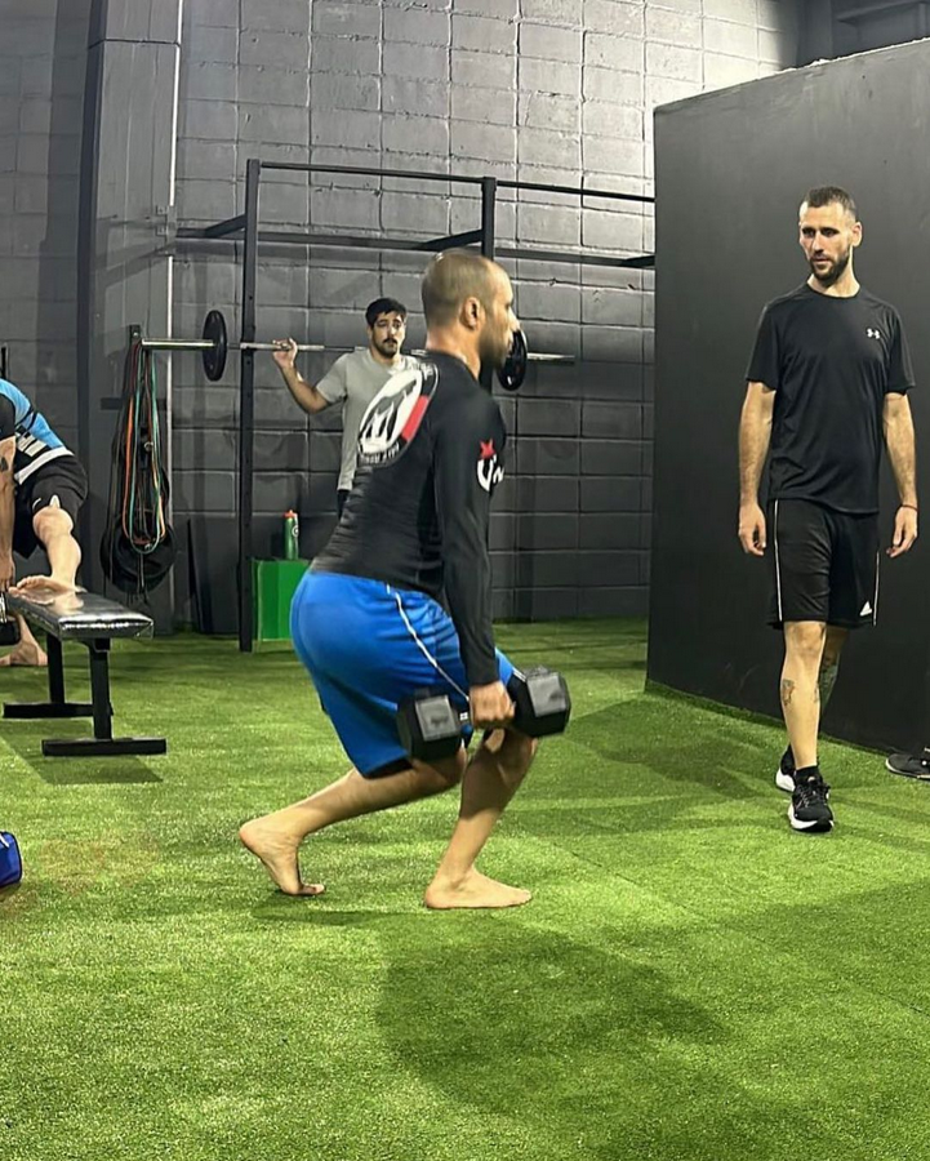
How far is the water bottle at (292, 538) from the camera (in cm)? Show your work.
Opposite edges: (291, 509), (291, 560)
Physical size ≈ 25.2 cm
Size in the image = 560 - 509 = 51 px
Focal length ≈ 1680 px
Depth = focal length · physical size / size in the image = 1680 · 25.2 / 51 = 830.1 cm
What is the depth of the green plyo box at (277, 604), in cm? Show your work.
Opposite edges: (280, 559), (280, 643)
Physical size ≈ 40.3 cm
Size in the image = 643 - 559 = 84 px
Depth = focal length · physical size / size in the image = 1680 · 40.3 / 84 = 806.0 cm
